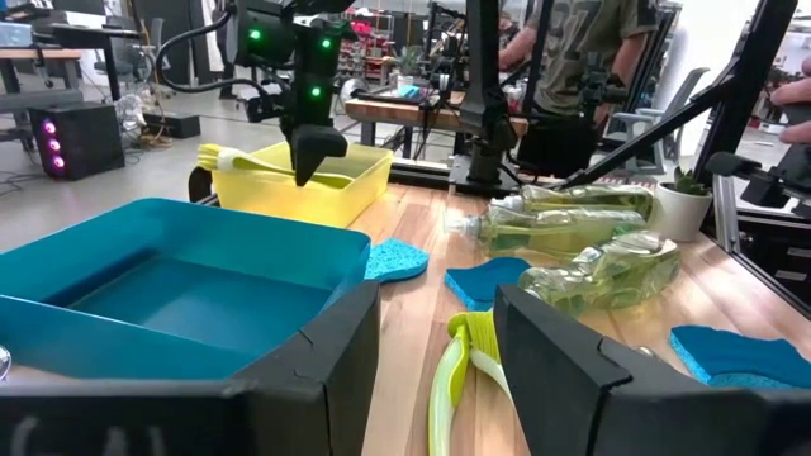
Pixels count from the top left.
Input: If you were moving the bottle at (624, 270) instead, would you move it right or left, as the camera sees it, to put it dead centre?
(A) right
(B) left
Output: (B)
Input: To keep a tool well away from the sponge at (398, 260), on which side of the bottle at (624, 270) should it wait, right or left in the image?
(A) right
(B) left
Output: (A)
